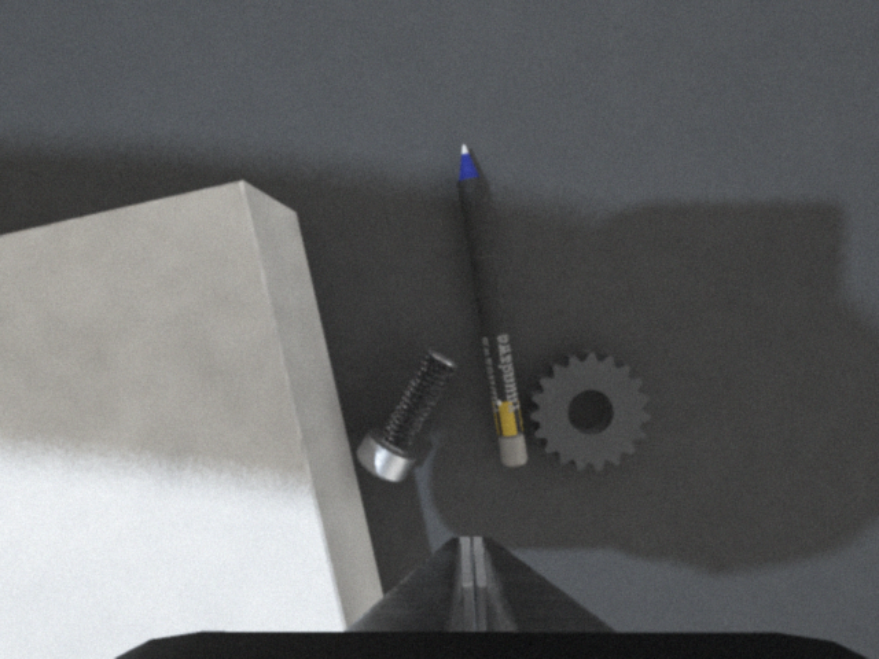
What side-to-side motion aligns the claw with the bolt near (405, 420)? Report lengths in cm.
2.0 centimetres left, approximately.
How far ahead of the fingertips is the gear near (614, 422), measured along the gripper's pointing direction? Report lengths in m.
0.037 metres along the approach axis.
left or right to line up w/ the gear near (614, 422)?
That's right.
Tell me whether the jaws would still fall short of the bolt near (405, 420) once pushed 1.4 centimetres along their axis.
Yep
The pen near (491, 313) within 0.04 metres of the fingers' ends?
Nope
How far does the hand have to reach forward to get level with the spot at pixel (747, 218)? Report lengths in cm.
About 4.4 centimetres along the axis.
